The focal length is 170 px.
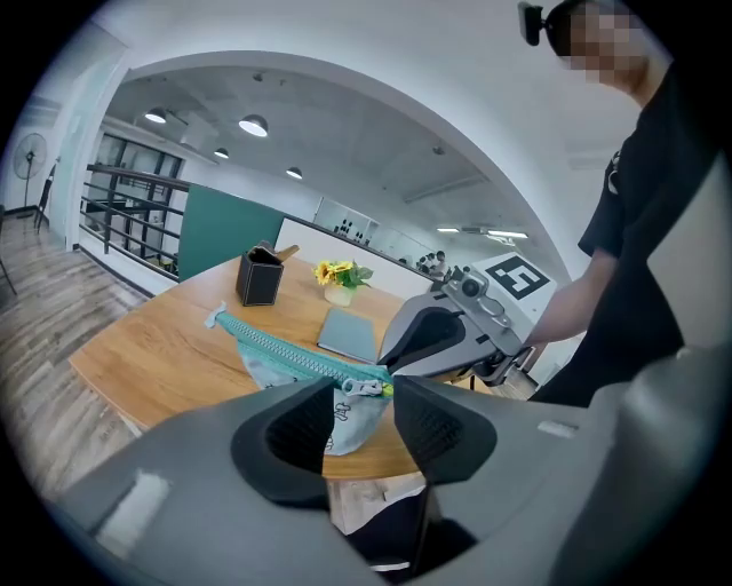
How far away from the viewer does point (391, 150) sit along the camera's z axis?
3.017 m

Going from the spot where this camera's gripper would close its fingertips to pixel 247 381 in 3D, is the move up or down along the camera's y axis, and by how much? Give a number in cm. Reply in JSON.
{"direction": "down", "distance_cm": 8.8}

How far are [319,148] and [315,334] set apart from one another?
17.093 ft

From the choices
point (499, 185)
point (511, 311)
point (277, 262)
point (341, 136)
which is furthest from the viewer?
point (341, 136)

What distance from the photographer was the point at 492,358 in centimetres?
14.1

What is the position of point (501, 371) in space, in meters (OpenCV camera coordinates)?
(0.138, 0.082, 0.141)

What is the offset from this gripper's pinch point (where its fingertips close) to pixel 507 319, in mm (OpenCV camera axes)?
(127, -27, 27)

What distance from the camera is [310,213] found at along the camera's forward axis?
5179 mm

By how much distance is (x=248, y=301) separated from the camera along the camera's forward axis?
38.3 cm

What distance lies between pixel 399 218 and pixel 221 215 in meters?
5.459

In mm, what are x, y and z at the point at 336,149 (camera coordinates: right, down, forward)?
(-740, -3588, 3583)

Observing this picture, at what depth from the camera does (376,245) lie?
5.871 meters

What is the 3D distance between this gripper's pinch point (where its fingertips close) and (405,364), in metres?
0.025

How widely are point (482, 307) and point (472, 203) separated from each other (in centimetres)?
481.7

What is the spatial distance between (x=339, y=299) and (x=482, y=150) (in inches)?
64.89

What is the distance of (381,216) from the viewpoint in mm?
5393

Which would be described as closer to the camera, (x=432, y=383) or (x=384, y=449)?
(x=432, y=383)

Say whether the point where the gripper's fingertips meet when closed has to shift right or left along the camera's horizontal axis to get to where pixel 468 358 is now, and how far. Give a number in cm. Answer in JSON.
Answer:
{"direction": "right", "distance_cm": 7.7}

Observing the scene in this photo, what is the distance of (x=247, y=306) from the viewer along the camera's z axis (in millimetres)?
388

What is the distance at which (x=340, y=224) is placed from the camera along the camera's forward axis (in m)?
5.591

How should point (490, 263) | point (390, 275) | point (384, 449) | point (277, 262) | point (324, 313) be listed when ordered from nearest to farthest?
point (490, 263) < point (384, 449) < point (277, 262) < point (324, 313) < point (390, 275)

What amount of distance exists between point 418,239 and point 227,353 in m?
6.294

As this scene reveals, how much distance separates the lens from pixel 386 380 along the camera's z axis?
113 mm

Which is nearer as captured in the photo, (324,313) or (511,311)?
(511,311)

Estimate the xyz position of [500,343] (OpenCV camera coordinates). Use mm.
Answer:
(123, 48, 131)

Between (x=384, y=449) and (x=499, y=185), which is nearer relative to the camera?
(x=384, y=449)

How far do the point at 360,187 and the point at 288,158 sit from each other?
8.084ft
